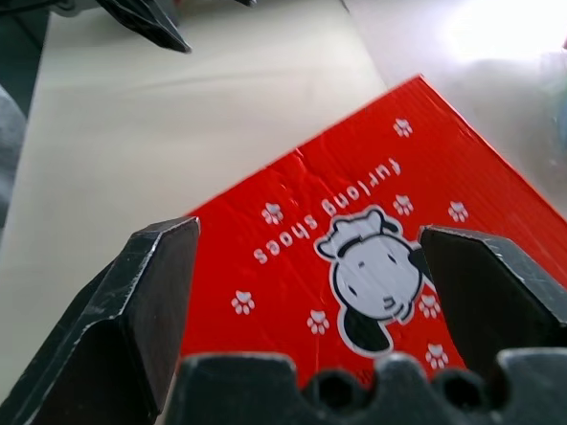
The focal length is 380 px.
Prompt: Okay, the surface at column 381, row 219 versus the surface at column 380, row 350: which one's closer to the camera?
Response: the surface at column 380, row 350

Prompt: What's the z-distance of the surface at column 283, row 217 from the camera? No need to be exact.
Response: approximately 21 cm

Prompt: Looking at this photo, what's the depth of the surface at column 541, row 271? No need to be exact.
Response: approximately 7 cm

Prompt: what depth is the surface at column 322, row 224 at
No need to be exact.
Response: approximately 21 cm

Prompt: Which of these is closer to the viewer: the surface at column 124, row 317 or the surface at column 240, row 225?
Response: the surface at column 124, row 317

